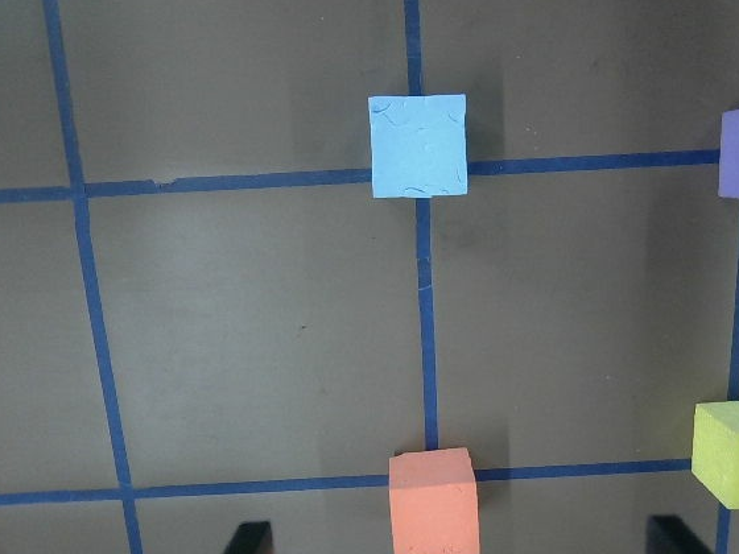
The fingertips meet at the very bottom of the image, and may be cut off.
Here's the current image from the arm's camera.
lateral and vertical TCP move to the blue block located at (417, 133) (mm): left: 8 / up: 141
